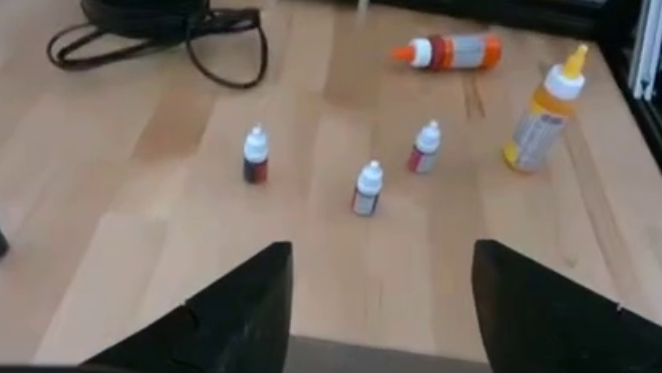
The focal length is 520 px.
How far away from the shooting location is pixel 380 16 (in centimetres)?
61.1

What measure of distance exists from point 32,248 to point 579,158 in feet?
1.508

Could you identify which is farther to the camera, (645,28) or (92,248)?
(645,28)

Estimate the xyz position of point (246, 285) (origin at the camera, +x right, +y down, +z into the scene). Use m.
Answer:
(-0.013, 0.016, 0.082)

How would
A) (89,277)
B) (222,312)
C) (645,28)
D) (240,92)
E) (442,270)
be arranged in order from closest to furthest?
(222,312) → (89,277) → (442,270) → (240,92) → (645,28)

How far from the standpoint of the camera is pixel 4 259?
0.334 metres

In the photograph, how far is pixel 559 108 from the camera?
0.405m

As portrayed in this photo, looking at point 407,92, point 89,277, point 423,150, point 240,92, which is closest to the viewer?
point 89,277

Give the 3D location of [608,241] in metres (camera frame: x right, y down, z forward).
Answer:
(0.227, 0.045, 0.420)

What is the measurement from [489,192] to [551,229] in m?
0.058

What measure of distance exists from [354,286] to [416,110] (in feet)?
0.696

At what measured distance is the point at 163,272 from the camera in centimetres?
34.5

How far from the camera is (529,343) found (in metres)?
0.081

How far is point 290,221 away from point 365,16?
1.054 feet

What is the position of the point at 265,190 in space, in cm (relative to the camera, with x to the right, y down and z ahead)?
(-5.0, 0.3, 40.5)

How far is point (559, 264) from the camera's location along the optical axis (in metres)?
0.397

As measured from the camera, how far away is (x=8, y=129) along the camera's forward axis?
0.407 meters

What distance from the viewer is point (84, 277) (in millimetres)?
334

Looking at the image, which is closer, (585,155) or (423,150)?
(423,150)

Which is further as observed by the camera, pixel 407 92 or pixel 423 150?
pixel 407 92

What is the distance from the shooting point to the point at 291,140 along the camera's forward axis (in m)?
0.446

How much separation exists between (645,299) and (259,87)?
0.366 metres

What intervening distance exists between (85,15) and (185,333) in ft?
1.758
